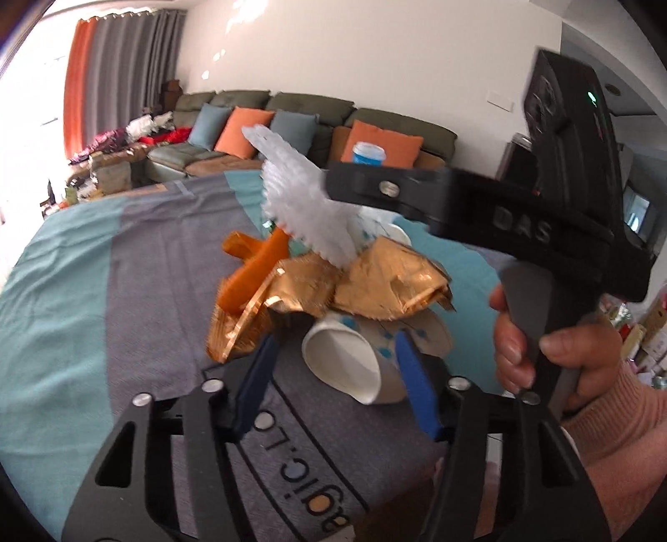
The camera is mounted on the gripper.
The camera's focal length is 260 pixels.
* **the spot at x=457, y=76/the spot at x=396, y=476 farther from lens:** spot at x=457, y=76
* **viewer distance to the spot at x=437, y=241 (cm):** 31.9
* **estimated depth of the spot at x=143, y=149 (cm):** 158.6
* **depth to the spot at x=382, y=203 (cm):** 7.9
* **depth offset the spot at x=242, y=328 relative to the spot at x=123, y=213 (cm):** -10.1
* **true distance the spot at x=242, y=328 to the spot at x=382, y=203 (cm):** 9.8
